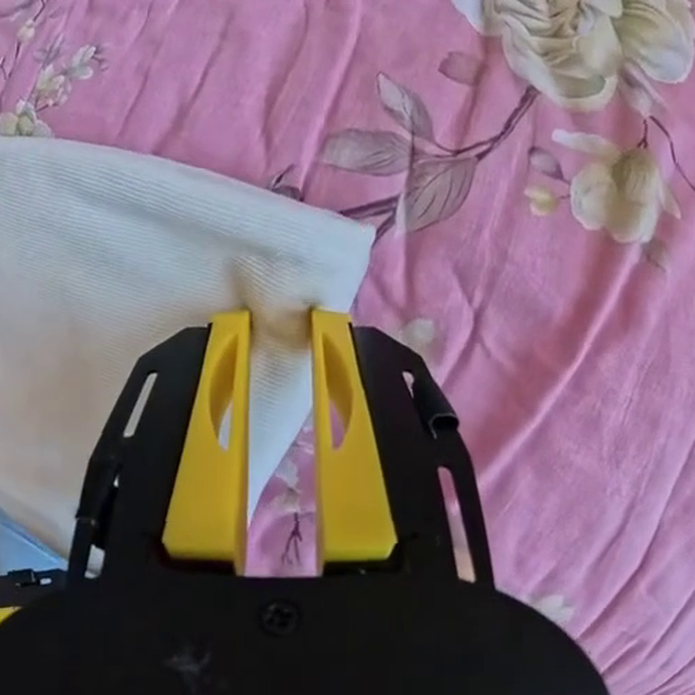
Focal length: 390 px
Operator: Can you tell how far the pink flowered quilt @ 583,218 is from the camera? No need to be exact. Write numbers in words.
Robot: nineteen centimetres
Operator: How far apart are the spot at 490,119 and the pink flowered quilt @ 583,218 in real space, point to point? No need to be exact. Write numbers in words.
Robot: eight centimetres
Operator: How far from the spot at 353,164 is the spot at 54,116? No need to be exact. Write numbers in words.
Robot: twenty-six centimetres
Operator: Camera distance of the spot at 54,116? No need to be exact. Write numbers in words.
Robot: twenty-two centimetres
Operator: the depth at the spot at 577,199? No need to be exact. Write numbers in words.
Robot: nineteen centimetres
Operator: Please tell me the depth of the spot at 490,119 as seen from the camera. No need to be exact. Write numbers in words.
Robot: twenty centimetres
